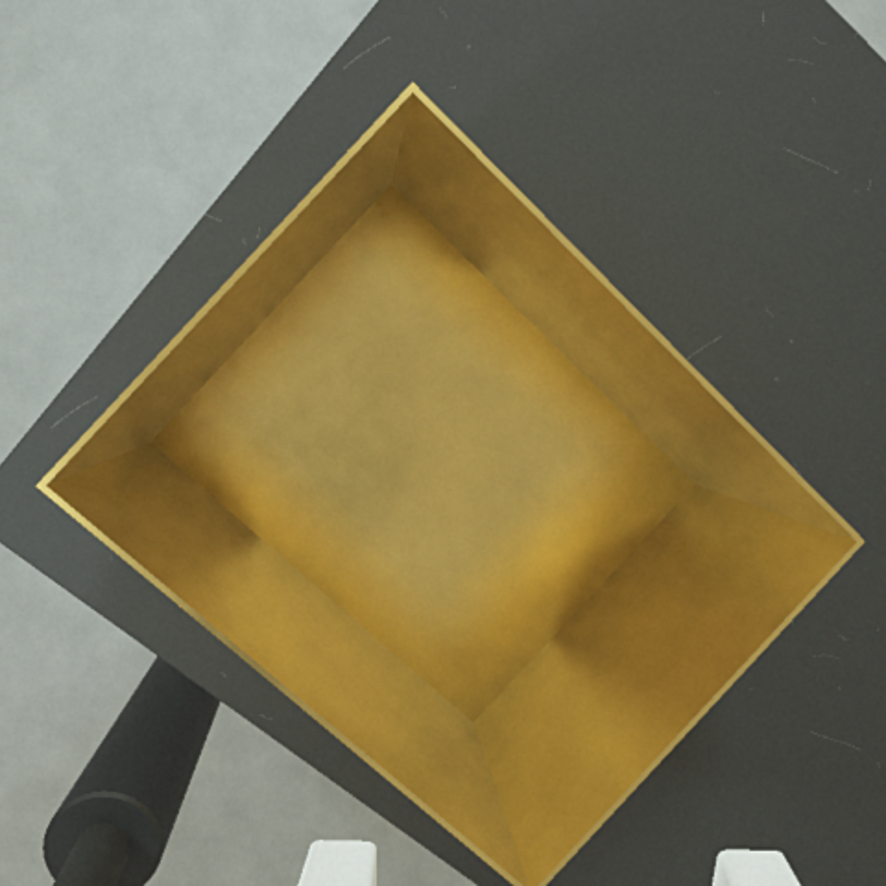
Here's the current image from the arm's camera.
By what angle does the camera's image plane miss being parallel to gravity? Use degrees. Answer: 81°
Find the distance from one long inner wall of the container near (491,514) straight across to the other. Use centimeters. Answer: 26.8 cm
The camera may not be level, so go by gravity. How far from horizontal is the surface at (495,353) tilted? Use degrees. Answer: 0°
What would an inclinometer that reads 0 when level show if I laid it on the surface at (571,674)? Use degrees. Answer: 90°
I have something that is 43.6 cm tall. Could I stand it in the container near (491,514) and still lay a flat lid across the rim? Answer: no
